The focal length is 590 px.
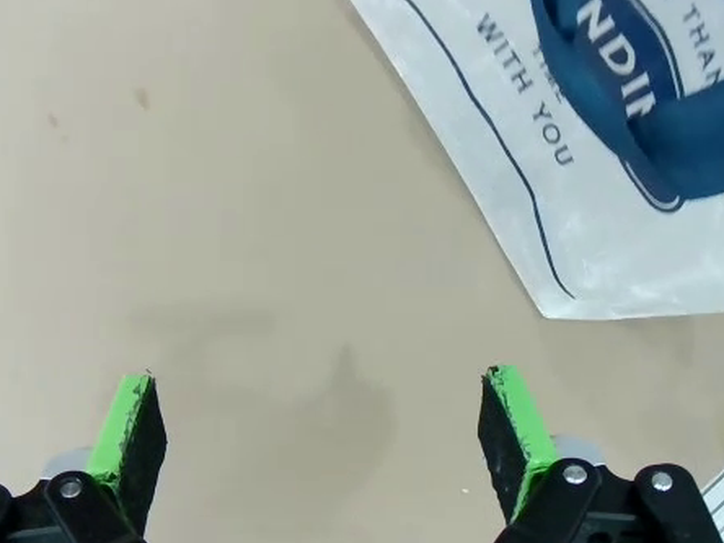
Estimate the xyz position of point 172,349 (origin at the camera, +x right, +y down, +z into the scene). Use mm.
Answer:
(-107, 45, 322)

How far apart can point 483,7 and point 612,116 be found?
0.093 metres

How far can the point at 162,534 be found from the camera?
1.048 ft

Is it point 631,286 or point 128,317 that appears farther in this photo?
point 128,317

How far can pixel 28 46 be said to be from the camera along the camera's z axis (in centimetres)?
31.8

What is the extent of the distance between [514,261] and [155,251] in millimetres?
205

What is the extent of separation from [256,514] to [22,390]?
0.161m

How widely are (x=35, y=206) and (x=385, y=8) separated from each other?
237 millimetres

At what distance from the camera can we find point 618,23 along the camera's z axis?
180 millimetres

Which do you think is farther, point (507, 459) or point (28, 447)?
point (28, 447)

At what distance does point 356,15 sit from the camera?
333mm

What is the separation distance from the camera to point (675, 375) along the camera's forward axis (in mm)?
345

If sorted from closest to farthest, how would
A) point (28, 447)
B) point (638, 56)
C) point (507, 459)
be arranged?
point (507, 459), point (638, 56), point (28, 447)

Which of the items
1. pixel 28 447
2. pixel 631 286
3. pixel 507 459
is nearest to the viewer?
pixel 507 459

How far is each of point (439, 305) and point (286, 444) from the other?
11.8 cm

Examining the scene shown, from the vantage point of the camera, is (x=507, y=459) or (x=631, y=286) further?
(x=631, y=286)

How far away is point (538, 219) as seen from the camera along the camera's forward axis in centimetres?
29.6

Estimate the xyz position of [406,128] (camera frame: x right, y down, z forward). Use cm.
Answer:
(2.6, -8.3, 33.3)

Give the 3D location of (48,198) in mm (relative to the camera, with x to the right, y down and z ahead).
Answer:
(-188, -42, 318)

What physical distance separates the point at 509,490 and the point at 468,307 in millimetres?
219

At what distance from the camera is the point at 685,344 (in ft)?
1.133

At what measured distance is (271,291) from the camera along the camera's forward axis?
0.326 metres

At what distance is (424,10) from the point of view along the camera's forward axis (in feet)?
0.927
